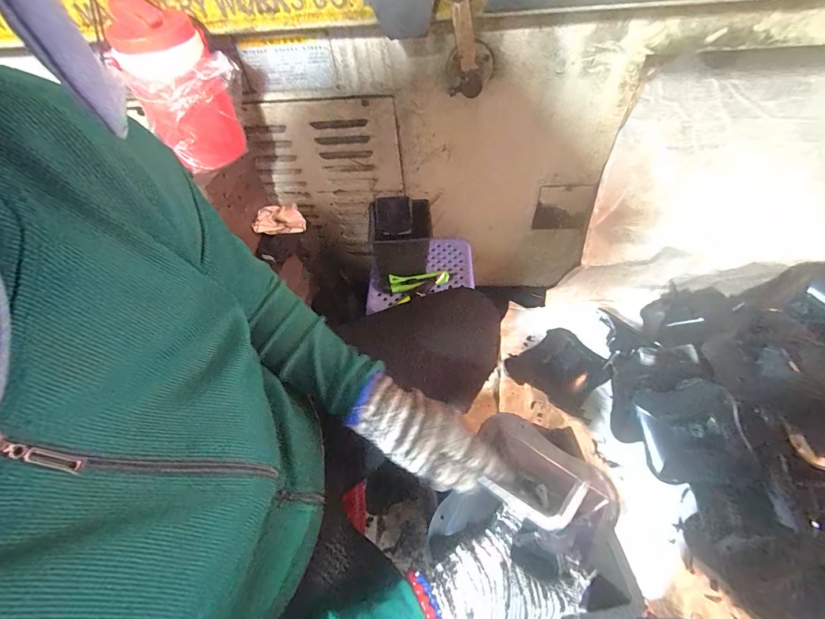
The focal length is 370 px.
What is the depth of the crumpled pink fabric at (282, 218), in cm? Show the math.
Opposite edges: (252, 224), (306, 221)
True span ≈ 11.8 cm
Span in pixels = √((306 − 252)² + (224 − 221)²) = 54 px
Distance from the camera = focal length × true span / span in pixels = 370 × 11.8 / 54 = 80.9 cm
